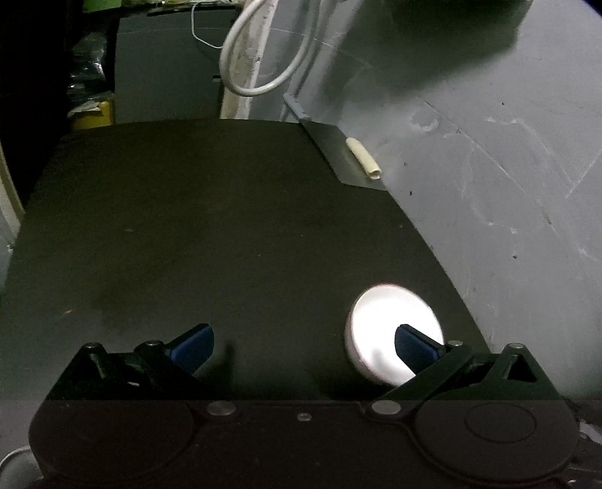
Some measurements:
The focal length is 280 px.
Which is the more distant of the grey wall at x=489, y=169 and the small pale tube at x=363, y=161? the small pale tube
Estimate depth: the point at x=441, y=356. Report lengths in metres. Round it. ~0.09 m
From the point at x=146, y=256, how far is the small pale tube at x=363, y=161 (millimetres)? ~325 mm
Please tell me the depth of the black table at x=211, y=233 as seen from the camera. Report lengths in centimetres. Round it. ~25 cm
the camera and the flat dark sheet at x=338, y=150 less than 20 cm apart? no
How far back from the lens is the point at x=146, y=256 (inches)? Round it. ~9 in
